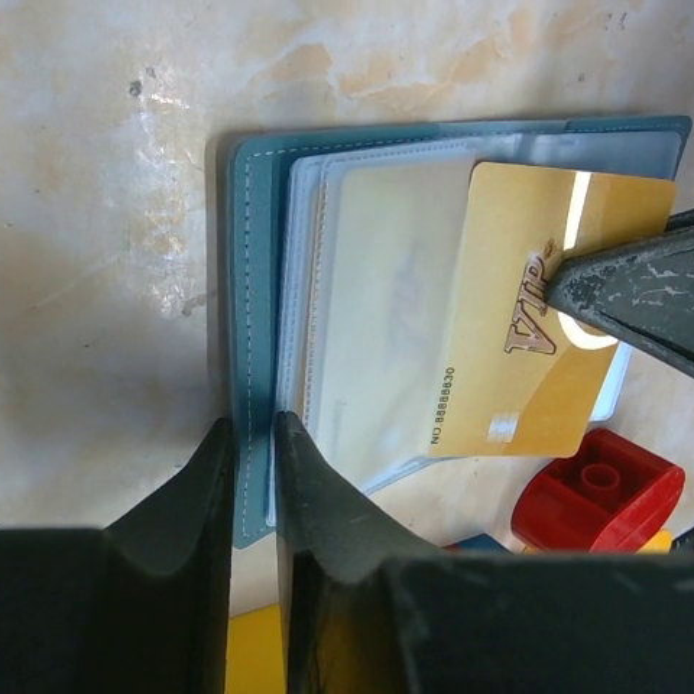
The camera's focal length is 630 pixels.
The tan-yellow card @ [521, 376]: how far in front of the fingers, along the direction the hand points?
31 millimeters

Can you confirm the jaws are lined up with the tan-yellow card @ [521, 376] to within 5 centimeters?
no

